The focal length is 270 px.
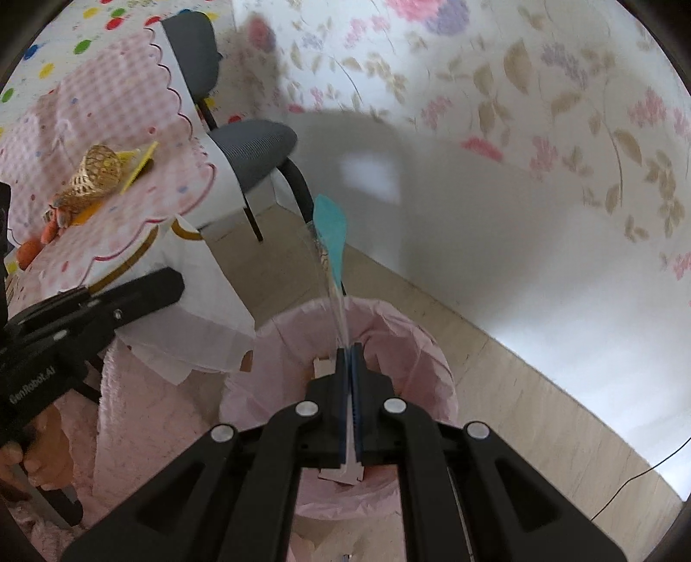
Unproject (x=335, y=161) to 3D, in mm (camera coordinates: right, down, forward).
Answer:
(-23, -336, 629)

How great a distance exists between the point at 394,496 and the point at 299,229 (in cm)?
86.6

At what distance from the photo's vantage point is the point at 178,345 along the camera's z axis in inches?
5.12

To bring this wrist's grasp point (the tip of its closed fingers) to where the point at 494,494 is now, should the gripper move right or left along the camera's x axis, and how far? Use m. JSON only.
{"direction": "right", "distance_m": 0.033}

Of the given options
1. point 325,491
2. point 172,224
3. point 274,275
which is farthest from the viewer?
point 274,275

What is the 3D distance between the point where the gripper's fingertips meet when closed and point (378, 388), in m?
0.039

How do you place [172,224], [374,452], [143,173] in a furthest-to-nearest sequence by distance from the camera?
[143,173] → [172,224] → [374,452]

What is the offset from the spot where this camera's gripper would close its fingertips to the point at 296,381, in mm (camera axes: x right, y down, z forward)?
(-82, 111, 289)

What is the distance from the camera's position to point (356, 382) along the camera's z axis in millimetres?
94

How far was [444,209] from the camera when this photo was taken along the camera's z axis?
0.486 m

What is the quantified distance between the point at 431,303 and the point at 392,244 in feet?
0.618

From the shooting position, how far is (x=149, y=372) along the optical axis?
0.803ft

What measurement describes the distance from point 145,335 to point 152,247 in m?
0.048

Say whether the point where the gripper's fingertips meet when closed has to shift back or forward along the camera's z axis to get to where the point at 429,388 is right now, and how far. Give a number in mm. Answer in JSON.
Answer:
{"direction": "forward", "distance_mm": 159}

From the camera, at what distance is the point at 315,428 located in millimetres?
74

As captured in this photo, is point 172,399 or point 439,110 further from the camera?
point 439,110

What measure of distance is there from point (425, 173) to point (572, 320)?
1.355 ft

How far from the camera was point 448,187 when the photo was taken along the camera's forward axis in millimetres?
445

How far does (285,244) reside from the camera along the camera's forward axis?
88.1cm

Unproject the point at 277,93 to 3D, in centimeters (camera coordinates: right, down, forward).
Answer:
(-19.2, -56.6, 58.8)

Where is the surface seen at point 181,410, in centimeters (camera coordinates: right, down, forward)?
(-18.5, 13.4, 23.8)

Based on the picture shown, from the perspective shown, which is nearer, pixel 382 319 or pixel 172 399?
pixel 172 399

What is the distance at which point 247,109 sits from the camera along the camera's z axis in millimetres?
703

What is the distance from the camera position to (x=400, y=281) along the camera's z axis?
741mm

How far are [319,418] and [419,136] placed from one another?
48.9 centimetres

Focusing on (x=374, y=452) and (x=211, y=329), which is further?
(x=211, y=329)

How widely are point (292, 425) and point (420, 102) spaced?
48.9 cm
